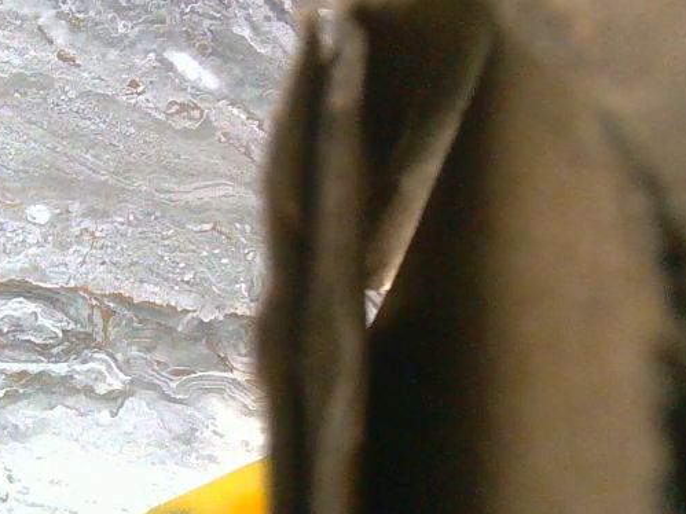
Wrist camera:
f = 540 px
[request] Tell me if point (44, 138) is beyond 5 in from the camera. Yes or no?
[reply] yes
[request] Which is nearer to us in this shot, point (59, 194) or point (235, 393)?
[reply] point (59, 194)
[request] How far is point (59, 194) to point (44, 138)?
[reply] 1.2 in
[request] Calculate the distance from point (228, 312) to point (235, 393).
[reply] 2.0 in
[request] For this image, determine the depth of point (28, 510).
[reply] 11.3 in
